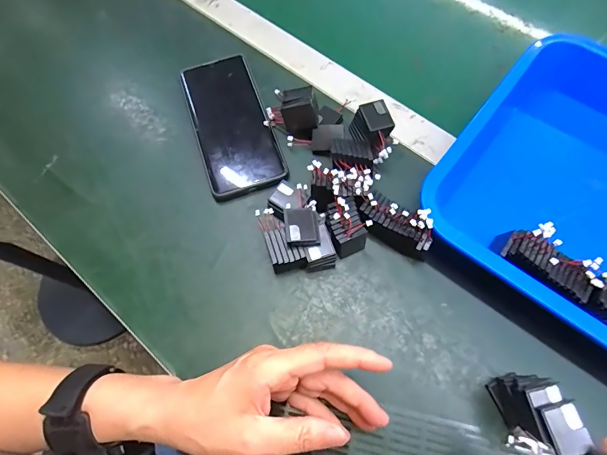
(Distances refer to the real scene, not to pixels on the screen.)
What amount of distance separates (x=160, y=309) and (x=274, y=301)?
0.099 metres

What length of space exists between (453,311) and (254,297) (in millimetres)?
169

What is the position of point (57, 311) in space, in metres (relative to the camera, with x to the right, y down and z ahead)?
(-0.675, 0.231, 1.063)

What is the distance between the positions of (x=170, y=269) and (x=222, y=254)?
4.8 centimetres

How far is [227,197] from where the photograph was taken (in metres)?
0.368

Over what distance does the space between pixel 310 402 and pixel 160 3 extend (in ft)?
1.618

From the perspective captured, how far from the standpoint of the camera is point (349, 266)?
0.344 metres

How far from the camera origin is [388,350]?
316 mm

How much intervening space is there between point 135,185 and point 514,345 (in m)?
0.371

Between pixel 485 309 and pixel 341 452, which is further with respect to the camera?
pixel 485 309

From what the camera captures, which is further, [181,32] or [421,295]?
[181,32]

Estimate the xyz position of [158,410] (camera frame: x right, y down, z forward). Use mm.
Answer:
(-97, 122, 259)

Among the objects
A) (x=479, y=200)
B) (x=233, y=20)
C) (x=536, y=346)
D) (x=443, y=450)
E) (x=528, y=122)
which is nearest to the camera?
(x=443, y=450)

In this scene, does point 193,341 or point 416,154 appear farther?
point 416,154

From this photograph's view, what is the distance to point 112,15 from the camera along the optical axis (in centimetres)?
48.1

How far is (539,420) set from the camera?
0.250 metres

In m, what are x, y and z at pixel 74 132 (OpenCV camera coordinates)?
(-0.247, -0.103, 0.419)

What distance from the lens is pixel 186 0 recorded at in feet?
1.558

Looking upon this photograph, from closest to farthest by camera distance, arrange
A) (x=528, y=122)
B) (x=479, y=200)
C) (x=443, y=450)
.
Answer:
1. (x=443, y=450)
2. (x=479, y=200)
3. (x=528, y=122)

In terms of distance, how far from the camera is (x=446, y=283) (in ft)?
1.096

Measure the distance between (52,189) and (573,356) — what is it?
0.489 meters

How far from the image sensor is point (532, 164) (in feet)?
1.232

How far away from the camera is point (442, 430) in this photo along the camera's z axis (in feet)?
0.959
